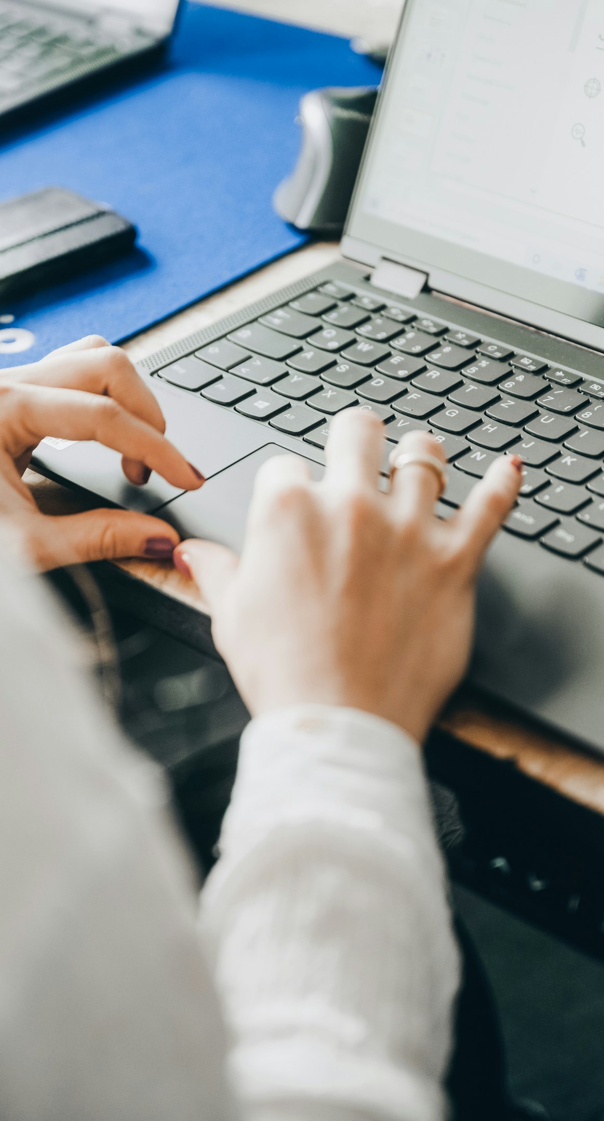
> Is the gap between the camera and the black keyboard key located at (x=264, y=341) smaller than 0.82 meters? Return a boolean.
true
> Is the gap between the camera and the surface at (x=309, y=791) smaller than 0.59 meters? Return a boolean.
true
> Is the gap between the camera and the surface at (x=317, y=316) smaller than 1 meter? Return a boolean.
true
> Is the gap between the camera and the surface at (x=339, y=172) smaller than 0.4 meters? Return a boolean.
false
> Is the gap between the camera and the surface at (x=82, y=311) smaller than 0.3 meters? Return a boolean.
false
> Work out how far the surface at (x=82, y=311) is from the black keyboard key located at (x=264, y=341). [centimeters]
11.0 centimeters
